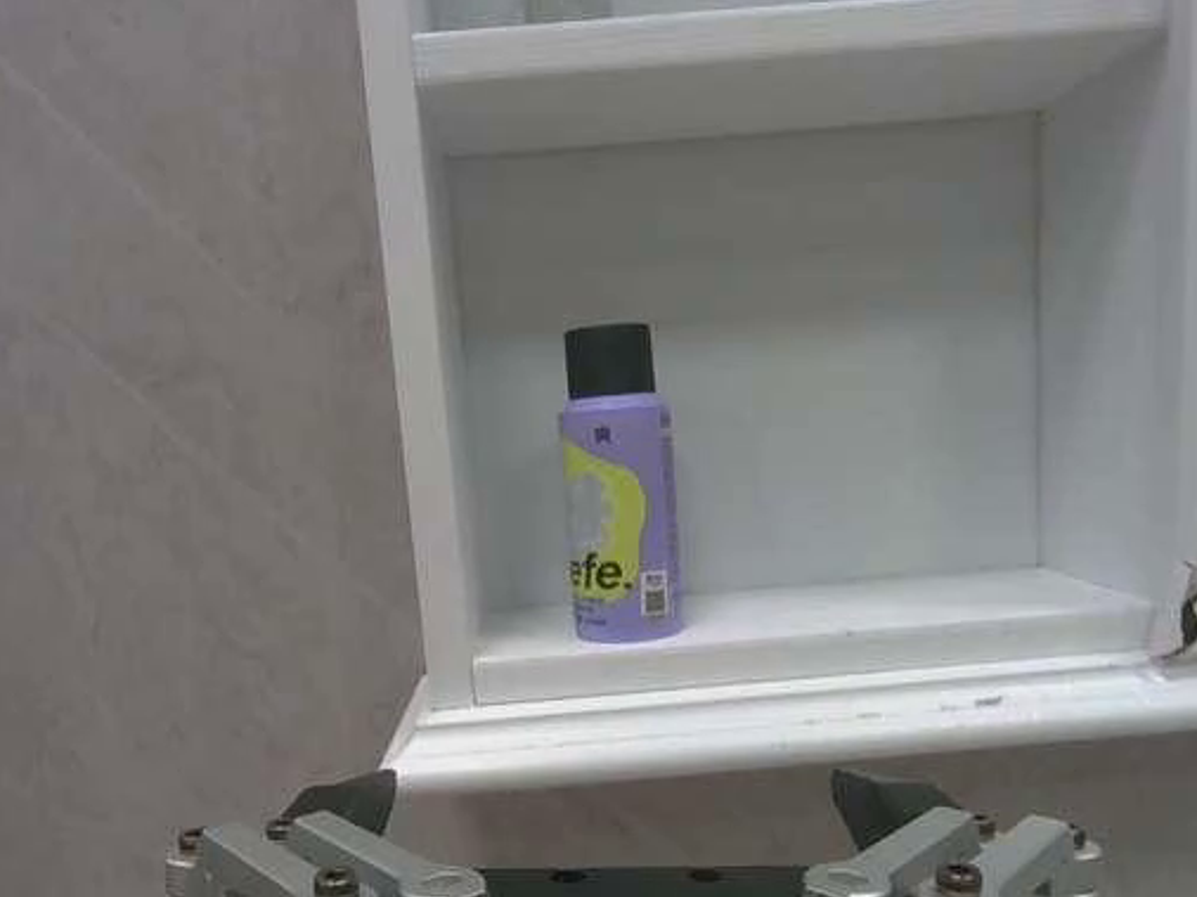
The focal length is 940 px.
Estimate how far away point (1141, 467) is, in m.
0.34
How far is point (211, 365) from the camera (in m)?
0.42
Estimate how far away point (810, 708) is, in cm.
33.2
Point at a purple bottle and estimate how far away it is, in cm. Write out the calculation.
Location: (613, 424)
Edges: (607, 325), (631, 641)
Size in pixels = √((631 − 607)² + (641 − 325)²) = 317 px
Actual size ≈ 11.8 cm
Distance from the camera = focal length × actual size / size in pixels = 940 × 11.8 / 317 = 35.0 cm
